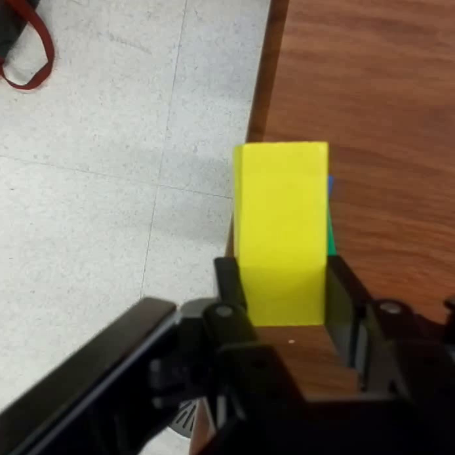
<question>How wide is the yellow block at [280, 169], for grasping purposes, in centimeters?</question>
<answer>It's about 3.0 centimeters across.</answer>
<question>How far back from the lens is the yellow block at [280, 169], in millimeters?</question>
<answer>Roughly 154 millimeters from the viewpoint.</answer>
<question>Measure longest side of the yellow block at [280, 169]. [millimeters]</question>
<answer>60 millimeters or so.</answer>
